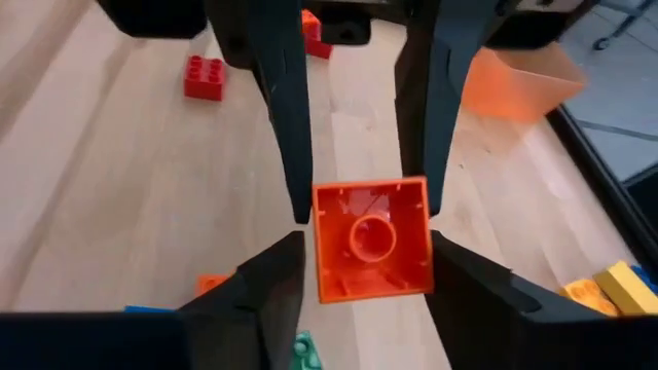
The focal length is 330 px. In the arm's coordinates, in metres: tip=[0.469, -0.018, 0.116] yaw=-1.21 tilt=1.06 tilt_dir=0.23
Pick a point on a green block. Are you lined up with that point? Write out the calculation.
Green block: pixel (304, 353)
Going straight down, the gripper lands at: (361, 244)
Error right in the image ≈ 0.000 m
Error up in the image ≈ -0.011 m
Image right, in the arm's axes = (cos(yaw), sin(yaw)) = (cos(-1.21), sin(-1.21)) = (0.353, -0.936)
Image up, in the arm's axes = (-sin(yaw), cos(yaw)) = (0.936, 0.353)
Move = error right × image right + error up × image up = 0.000 × (0.353, -0.936) + (-0.011) × (0.936, 0.353) = (-0.010, -0.004) m
Goal = tip + move = (0.469, -0.018) + (-0.010, -0.004) = (0.459, -0.022) m
Length of the move = √((-0.010)² + (-0.004)²) = 0.011 m
Lined up (within 0.02 m)? 0.011 < 0.02, so yes
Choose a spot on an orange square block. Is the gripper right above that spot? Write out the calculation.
Orange square block: pixel (204, 282)
Going straight down, the gripper lands at: (361, 244)
Error right in the image ≈ -0.059 m
Error up in the image ≈ 0.021 m (measured parallel to the ground, though from here the point appears below the landing spot)
Image right, in the arm's axes = (cos(yaw), sin(yaw)) = (cos(-1.21), sin(-1.21)) = (0.353, -0.936)
Image up, in the arm's axes = (-sin(yaw), cos(yaw)) = (0.936, 0.353)
Move = error right × image right + error up × image up = -0.059 × (0.353, -0.936) + 0.021 × (0.936, 0.353) = (-0.001, 0.063) m
Goal = tip + move = (0.469, -0.018) + (-0.001, 0.063) = (0.468, 0.045) m
Length of the move = √((-0.001)² + 0.063²) = 0.063 m
Lined up (within 0.02 m)? 0.063 ≥ 0.02, so no
